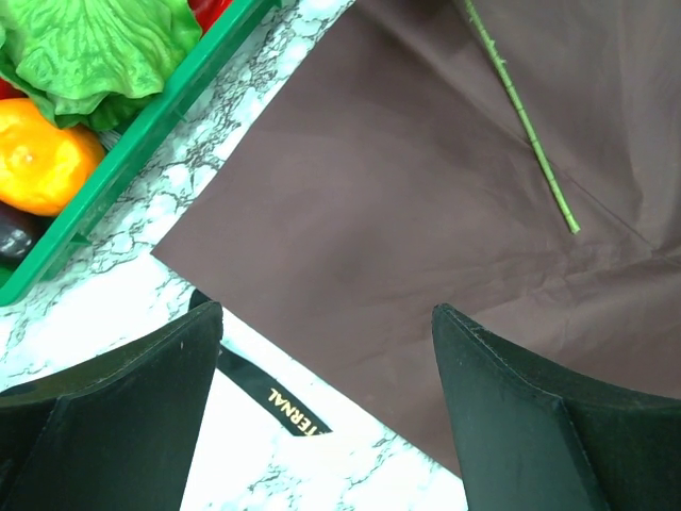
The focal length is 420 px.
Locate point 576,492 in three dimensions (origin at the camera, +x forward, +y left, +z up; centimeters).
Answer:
(6.4, -3.6, -3.6)

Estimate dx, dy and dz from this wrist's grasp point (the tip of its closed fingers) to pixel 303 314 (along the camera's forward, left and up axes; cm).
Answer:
(20.6, 2.7, -2.7)

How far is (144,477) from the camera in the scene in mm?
93

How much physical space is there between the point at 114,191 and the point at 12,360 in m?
0.163

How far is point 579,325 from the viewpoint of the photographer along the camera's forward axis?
0.376 meters

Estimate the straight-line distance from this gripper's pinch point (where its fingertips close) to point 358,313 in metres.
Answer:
0.212

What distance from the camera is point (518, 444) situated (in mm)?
79

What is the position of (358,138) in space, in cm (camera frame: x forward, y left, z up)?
(35.9, -1.3, 10.5)

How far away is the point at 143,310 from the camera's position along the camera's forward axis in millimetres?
344

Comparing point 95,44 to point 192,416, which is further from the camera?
point 95,44

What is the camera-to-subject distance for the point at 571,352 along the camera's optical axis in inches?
14.77

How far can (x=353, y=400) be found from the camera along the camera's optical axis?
358mm

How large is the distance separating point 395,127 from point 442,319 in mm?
261

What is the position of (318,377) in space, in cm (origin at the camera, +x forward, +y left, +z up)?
(35.6, 2.1, -10.0)

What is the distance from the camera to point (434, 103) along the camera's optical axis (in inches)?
14.36

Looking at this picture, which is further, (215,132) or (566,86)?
(566,86)

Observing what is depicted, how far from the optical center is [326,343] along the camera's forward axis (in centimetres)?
35.6

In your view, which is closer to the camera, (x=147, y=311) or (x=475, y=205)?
(x=147, y=311)

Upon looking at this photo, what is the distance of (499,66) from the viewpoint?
1.191 ft

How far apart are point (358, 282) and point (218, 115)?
0.184 metres

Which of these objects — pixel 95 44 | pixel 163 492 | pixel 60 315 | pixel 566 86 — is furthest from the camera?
pixel 566 86

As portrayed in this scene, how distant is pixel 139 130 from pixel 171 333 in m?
0.224

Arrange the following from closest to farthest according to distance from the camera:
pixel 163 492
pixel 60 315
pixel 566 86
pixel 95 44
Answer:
pixel 163 492 → pixel 95 44 → pixel 60 315 → pixel 566 86

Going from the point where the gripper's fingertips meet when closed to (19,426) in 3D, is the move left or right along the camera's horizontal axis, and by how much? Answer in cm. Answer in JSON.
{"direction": "left", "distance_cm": 3.9}

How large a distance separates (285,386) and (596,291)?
0.293 m

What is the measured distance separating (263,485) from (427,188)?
291 millimetres

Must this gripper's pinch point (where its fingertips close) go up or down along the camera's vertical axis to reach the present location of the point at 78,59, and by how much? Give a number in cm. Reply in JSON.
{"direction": "up", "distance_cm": 13.8}
